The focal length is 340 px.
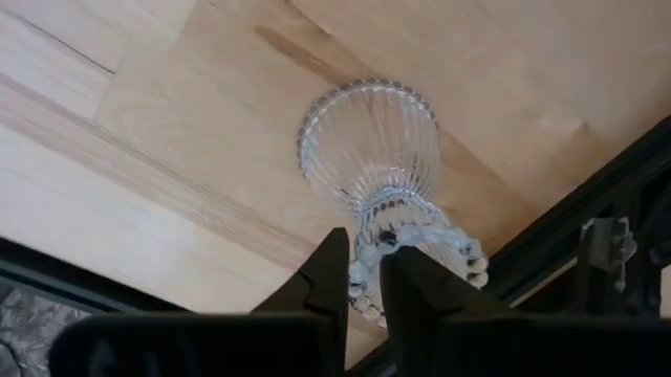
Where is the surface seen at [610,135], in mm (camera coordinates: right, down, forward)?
(139, -26, 170)

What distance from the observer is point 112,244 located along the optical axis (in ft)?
0.60

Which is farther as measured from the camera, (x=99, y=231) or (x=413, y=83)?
(x=99, y=231)

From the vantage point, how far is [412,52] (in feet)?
0.47

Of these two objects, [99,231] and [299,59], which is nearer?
[299,59]

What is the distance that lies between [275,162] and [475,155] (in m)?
0.10

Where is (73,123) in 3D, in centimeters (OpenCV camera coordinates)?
(-11.3, -2.8, 14.7)

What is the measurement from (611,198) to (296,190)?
167 mm

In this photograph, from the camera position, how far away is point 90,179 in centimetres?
16.1

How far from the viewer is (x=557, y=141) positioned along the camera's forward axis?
0.557 feet

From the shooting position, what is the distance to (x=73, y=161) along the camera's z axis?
0.16 m

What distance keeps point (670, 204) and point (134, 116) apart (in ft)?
0.86

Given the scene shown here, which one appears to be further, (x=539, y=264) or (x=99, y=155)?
(x=539, y=264)

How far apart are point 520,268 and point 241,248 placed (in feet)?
0.53

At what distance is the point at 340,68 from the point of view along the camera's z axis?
0.14 meters

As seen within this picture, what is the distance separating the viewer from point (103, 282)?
198mm

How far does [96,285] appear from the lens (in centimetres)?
19.7
